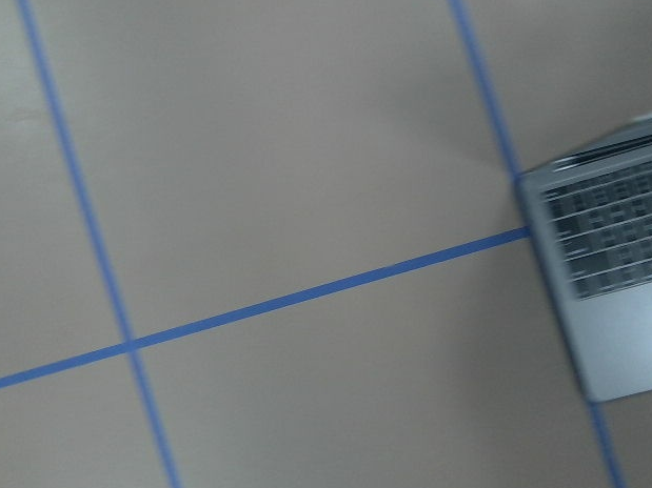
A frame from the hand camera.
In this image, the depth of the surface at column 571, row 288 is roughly 44 cm.
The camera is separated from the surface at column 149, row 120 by 46 cm.
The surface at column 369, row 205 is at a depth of 45 cm.
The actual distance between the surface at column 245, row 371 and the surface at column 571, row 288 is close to 31 cm.
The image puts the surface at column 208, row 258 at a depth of 46 cm.
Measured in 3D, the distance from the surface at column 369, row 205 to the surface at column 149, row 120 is 22 cm.
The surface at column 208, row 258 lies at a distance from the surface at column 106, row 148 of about 14 cm.
